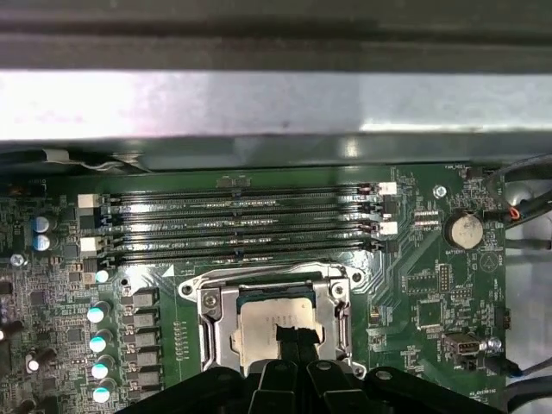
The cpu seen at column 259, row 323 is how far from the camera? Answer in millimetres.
That's 183 millimetres.
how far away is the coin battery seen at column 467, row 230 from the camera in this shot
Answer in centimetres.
It's 19.8 centimetres away.
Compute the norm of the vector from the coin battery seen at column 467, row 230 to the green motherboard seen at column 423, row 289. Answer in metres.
Straight line: 0.043 metres.
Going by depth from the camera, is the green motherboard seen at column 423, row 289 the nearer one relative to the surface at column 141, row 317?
No.
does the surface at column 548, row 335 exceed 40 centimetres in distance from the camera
No.
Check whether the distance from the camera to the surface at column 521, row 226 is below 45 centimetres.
Yes.
